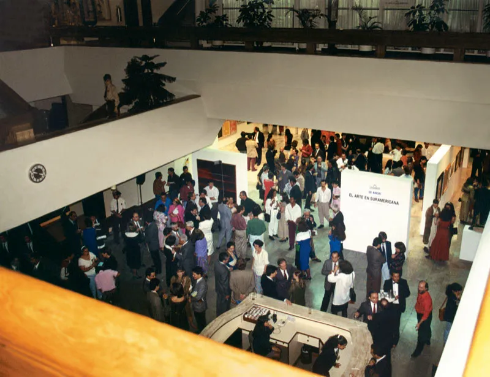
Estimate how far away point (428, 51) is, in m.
11.336
